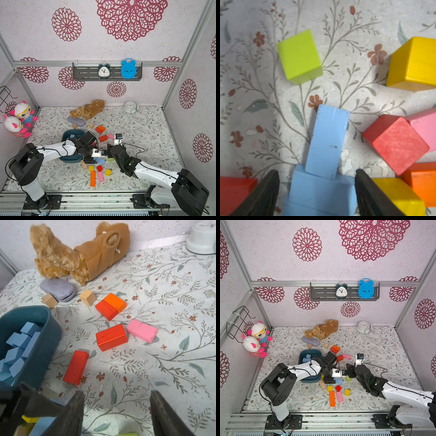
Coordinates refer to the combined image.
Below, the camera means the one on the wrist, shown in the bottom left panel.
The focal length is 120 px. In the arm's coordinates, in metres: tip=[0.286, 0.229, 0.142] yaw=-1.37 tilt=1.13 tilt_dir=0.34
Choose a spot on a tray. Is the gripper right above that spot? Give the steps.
Tray: pixel (51, 338)
Going straight down, the gripper lands at: (141, 413)
Gap right in the image ≈ -0.176 m
Gap up in the image ≈ 0.129 m
Image right, in the arm's axes = (cos(yaw), sin(yaw)) = (cos(-1.37), sin(-1.37)) = (0.199, -0.980)
Image up, in the arm's axes = (-sin(yaw), cos(yaw)) = (0.980, 0.199)
Move = gap right × image right + gap up × image up = -0.176 × (0.199, -0.980) + 0.129 × (0.980, 0.199) = (0.091, 0.198) m
New position = tip + move = (0.286, 0.229) + (0.091, 0.198) = (0.377, 0.427) m
Distance to move = √(0.091² + 0.198²) = 0.218 m
Lined up (within 0.02 m)? 0.218 ≥ 0.02, so no
